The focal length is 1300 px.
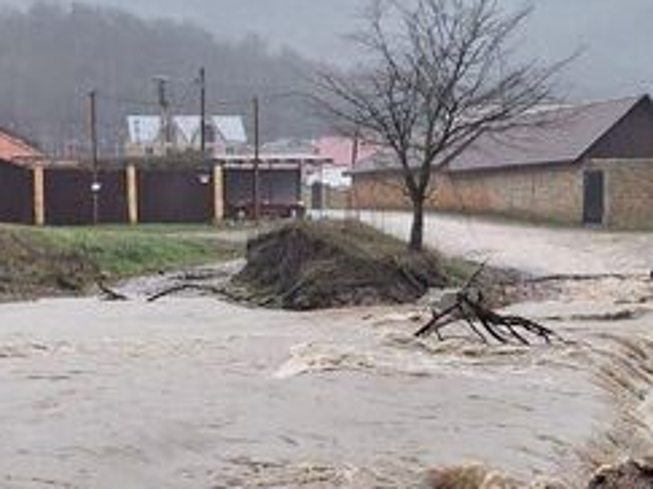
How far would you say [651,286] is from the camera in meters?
30.1

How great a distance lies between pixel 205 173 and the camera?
48.3 metres

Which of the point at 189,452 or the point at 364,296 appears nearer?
the point at 189,452

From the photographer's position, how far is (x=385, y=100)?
118 feet

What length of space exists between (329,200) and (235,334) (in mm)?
48769

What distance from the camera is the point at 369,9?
42999mm

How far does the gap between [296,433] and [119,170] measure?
36172 mm

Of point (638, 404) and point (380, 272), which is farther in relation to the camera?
point (380, 272)

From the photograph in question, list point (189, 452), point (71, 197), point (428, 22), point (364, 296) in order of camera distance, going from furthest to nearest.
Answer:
1. point (71, 197)
2. point (428, 22)
3. point (364, 296)
4. point (189, 452)

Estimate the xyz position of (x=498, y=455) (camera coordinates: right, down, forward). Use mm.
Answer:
(1420, 1745, 10750)

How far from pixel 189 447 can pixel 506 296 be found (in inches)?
730

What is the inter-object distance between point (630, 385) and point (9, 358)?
800 centimetres

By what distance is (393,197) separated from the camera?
2509 inches

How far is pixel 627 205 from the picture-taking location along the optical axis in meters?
50.5

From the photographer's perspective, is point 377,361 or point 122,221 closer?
point 377,361

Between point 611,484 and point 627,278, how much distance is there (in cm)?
2542

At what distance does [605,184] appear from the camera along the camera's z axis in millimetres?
50959

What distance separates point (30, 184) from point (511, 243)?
16.4 metres

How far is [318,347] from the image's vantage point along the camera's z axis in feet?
58.5

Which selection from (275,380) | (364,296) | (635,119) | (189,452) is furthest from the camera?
(635,119)

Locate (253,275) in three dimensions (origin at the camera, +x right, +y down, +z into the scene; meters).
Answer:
(-1.62, 0.69, 28.94)

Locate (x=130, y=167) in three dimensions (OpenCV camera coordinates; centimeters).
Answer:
(-707, -275, 4676)

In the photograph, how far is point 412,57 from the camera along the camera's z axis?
3633 centimetres
